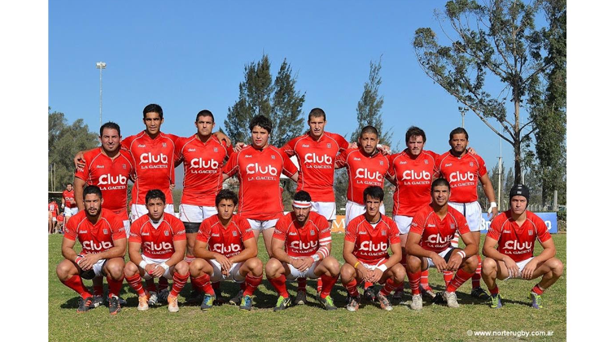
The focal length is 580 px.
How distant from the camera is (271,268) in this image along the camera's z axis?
7.16 meters

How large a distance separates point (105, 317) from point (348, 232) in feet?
10.2

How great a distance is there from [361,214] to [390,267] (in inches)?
33.7

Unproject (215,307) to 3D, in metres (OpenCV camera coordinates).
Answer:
(-1.17, 1.75, 7.47)

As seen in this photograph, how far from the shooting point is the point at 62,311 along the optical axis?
730 cm

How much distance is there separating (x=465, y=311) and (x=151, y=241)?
13.2 ft

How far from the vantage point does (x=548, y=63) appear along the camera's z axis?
25.3 meters

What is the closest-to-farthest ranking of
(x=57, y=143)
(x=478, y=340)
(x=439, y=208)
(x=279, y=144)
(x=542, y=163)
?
(x=478, y=340), (x=439, y=208), (x=542, y=163), (x=279, y=144), (x=57, y=143)

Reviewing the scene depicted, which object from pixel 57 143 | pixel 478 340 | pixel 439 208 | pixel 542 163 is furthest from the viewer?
pixel 57 143

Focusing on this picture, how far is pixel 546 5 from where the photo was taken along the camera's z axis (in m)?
25.2

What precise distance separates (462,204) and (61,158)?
161 feet

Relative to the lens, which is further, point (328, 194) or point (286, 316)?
point (328, 194)

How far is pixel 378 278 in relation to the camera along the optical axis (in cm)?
714

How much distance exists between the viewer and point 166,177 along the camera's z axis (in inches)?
315

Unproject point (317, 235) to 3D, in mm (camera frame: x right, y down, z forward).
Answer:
(131, 828, 7454)

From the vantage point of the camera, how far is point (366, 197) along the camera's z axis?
7289 mm

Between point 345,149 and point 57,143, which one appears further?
point 57,143

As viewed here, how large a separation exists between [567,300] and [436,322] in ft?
5.13

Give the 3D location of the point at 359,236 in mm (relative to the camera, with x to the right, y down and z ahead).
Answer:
(663, 826, 7384)

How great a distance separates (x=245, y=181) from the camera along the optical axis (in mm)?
7934

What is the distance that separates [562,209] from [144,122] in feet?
84.3

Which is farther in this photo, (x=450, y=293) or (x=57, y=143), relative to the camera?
(x=57, y=143)

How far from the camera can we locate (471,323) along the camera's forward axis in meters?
6.61
